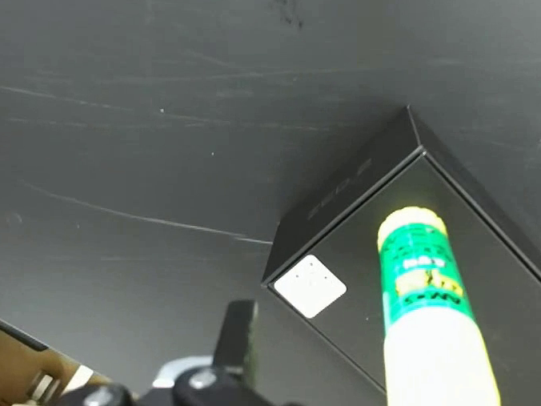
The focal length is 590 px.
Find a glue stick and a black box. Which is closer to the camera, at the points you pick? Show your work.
Glue stick: pixel (438, 376), depth ≈ 17.9 cm
Black box: pixel (403, 172), depth ≈ 24.9 cm
Comparison: 17.9 < 24.9
Closer: glue stick
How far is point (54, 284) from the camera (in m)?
0.382
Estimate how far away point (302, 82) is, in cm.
31.1
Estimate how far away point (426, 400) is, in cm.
17.8
